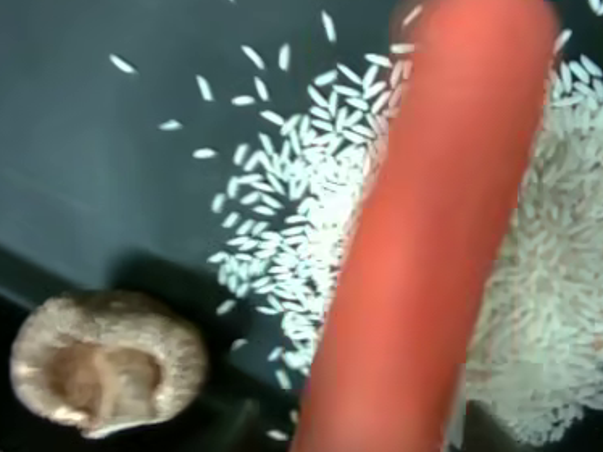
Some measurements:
Question: Poking the carrot so it moves toward the image's vertical centre line: left or right side?
Answer: right

Question: Which side should I shove the carrot from, right or left, so it slides out of the frame across the closer side edge?
Answer: left

